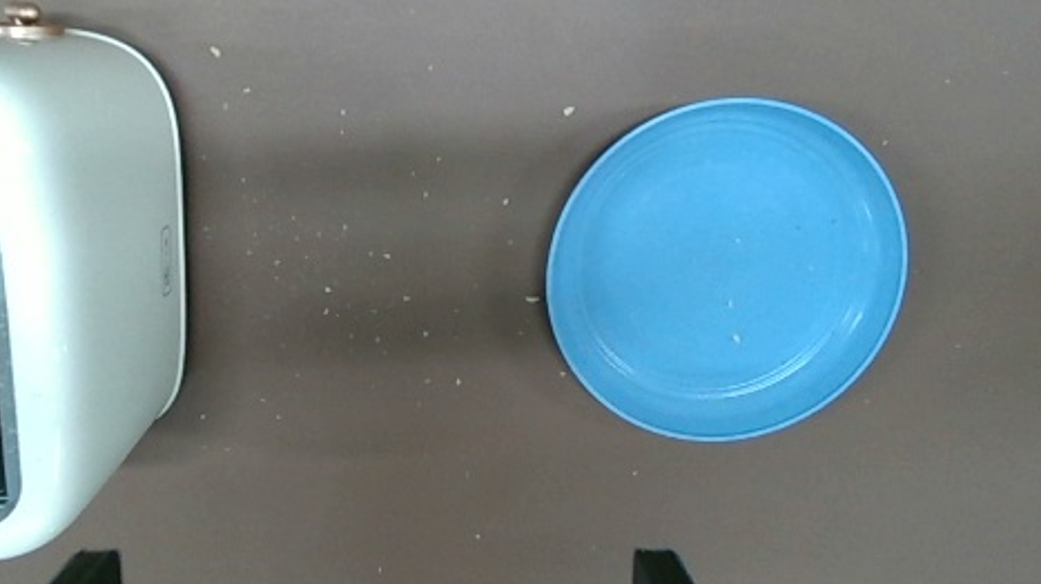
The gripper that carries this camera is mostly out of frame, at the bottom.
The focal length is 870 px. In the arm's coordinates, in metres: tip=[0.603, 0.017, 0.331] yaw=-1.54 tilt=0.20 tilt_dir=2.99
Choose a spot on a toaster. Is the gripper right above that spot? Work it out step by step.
Toaster: at (52, 257)
Going straight down, the gripper lands at: (437, 180)
Gap right in the image ~ -0.149 m
Gap up in the image ~ 0.006 m, after correcting for the viewing angle (in raw pixels, the point is below the landing spot)
Image right, in the arm's axes = (cos(yaw), sin(yaw)) = (cos(-1.54), sin(-1.54)) = (0.031, -1.000)
Image up, in the arm's axes = (-sin(yaw), cos(yaw)) = (1.000, 0.031)
Move = gap right * image right + gap up * image up = -0.149 * (0.031, -1.000) + 0.006 * (1.000, 0.031) = (0.001, 0.149) m
New position = tip + move = (0.603, 0.017) + (0.001, 0.149) = (0.604, 0.166) m
Length of the move = sqrt(0.001**2 + 0.149**2) = 0.149 m
Lined up (within 0.02 m)? 0.149 >= 0.02, so no
